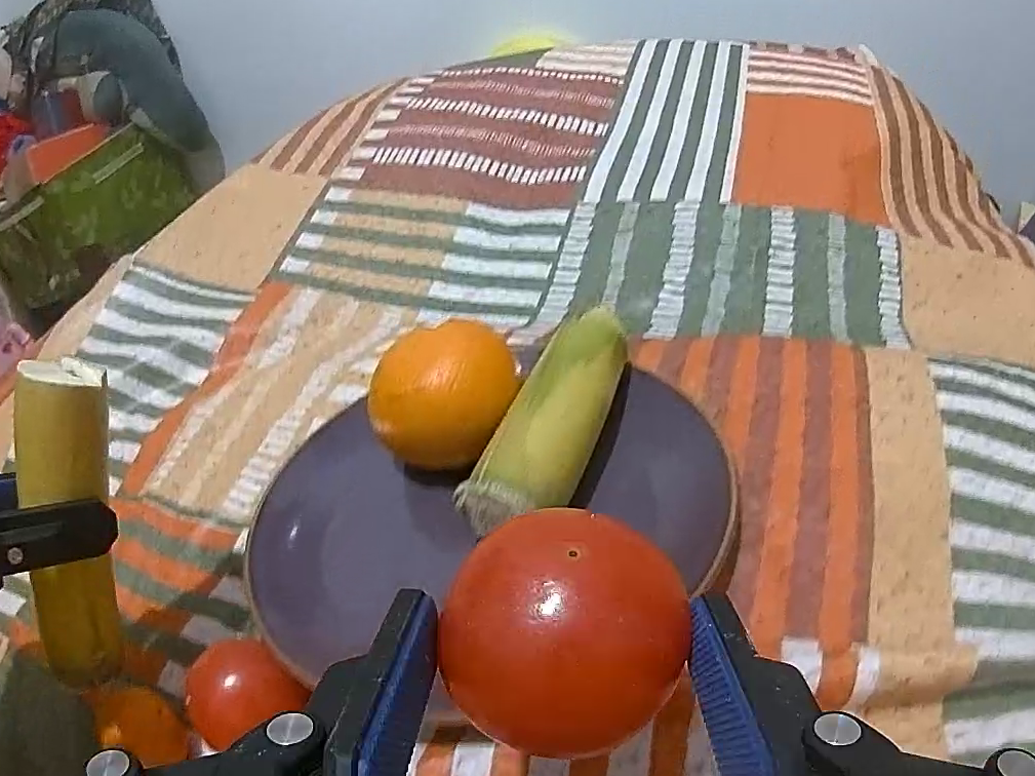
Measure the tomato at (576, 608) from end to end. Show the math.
Real size ≈ 4.7 cm
Endpoints: (508, 745), (620, 522)
Size in the image = √((620 − 508)² + (745 − 522)²) = 250 px
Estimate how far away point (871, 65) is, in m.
0.487
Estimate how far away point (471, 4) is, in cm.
103.7
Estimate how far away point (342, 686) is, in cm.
8.8
